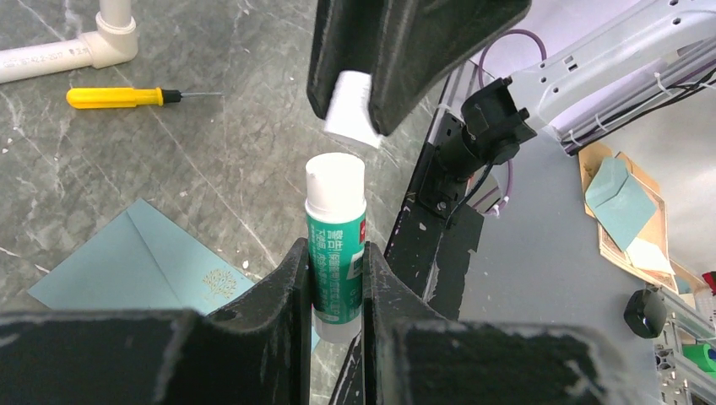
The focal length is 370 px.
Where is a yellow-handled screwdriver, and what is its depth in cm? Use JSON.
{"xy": [111, 97], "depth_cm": 35.8}
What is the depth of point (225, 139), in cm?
41.2
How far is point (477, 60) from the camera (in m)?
0.727
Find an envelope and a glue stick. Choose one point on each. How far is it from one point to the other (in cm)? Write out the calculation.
Envelope: pixel (622, 207), depth ≈ 73.5 cm
Glue stick: pixel (334, 169), depth ≈ 10.4 cm
Difference across the image ≈ 54.7 cm
Depth difference = 73.5 − 10.4 = 63.1 cm
Total distance = √(difference across the image² + depth difference²) = √(54.7² + 63.1²) = 83.5 cm
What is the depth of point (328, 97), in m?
0.122
